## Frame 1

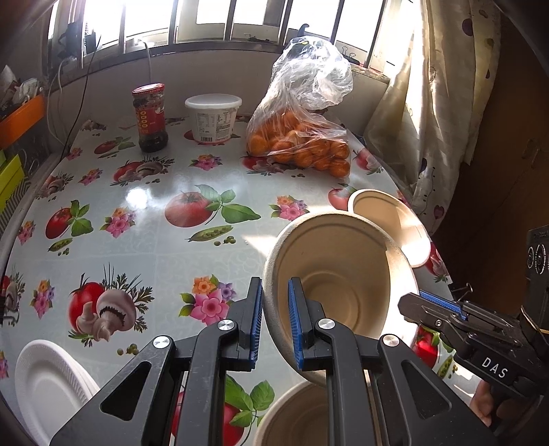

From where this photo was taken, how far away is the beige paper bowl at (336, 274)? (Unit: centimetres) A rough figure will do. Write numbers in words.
eighteen centimetres
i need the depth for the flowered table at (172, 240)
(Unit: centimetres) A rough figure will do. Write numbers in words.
twenty-four centimetres
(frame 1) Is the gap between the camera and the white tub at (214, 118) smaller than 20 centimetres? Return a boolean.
false
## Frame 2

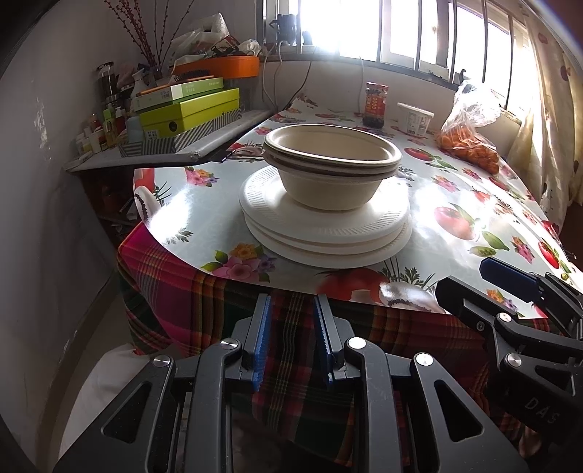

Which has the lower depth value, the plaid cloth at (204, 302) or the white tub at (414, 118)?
the plaid cloth
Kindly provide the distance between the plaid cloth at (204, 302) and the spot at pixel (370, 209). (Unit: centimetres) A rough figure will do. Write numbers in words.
eighteen centimetres
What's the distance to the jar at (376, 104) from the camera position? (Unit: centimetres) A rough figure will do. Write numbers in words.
fifty centimetres
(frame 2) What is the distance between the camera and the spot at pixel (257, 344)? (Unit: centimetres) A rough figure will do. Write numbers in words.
eight centimetres
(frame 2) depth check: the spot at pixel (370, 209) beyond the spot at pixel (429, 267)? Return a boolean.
true
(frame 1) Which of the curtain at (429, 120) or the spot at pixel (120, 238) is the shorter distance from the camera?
the spot at pixel (120, 238)
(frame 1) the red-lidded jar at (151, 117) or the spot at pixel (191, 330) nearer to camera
the spot at pixel (191, 330)
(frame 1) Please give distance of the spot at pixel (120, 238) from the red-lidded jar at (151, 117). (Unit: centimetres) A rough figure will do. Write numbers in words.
twenty-four centimetres
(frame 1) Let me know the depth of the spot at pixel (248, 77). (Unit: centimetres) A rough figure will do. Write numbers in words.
forty-four centimetres
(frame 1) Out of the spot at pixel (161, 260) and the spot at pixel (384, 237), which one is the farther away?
the spot at pixel (161, 260)
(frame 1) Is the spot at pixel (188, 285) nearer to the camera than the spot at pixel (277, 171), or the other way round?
the spot at pixel (188, 285)
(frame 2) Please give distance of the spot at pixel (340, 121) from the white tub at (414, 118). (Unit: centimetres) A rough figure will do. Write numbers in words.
twenty-three centimetres
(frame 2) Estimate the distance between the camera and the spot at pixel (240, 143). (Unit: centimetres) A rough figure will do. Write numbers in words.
forty-one centimetres
